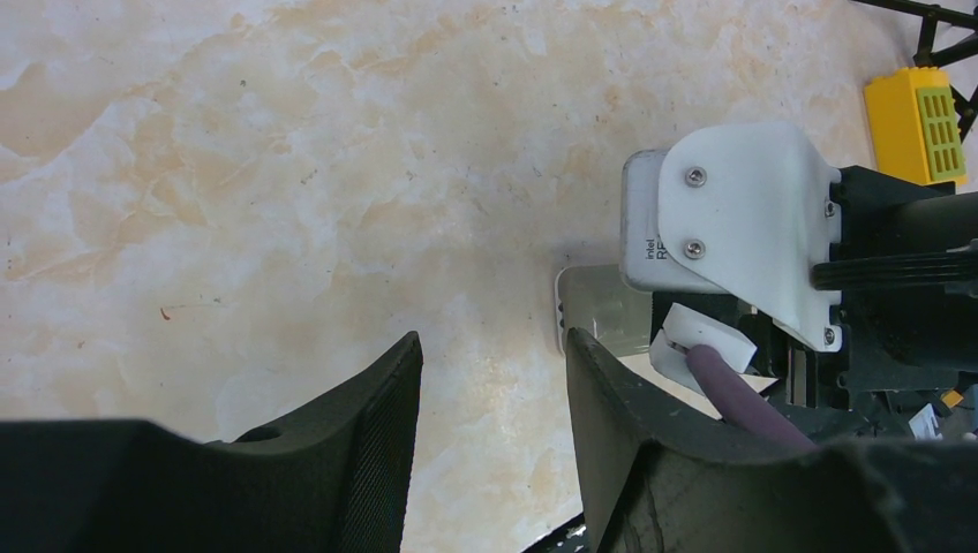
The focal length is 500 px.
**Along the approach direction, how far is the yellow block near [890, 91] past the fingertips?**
286 millimeters.

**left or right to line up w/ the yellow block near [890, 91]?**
Right.

